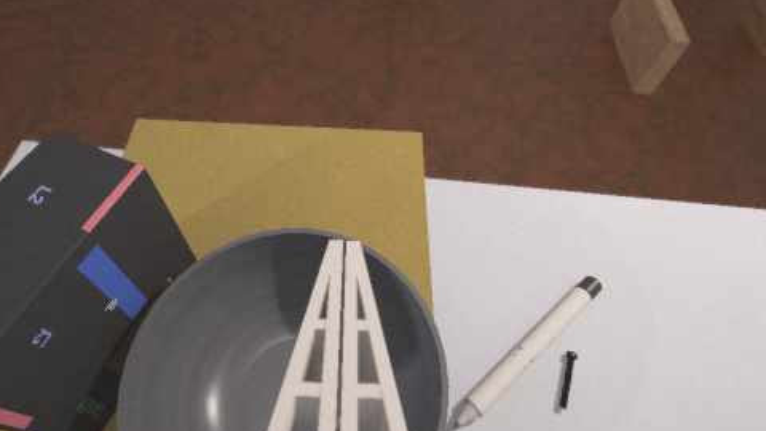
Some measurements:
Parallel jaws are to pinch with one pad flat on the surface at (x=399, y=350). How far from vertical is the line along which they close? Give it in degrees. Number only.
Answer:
56
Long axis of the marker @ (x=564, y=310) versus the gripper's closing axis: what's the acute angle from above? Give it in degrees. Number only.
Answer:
41
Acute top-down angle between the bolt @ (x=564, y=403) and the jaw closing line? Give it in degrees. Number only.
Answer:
67
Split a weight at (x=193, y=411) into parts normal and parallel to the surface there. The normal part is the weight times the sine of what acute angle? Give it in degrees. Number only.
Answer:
44
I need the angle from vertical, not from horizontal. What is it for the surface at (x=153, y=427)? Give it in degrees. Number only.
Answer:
24
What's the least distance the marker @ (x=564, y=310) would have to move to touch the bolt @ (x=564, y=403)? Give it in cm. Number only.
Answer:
0.9
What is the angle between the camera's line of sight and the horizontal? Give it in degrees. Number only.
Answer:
60
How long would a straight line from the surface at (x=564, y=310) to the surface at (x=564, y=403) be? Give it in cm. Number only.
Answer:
5.0
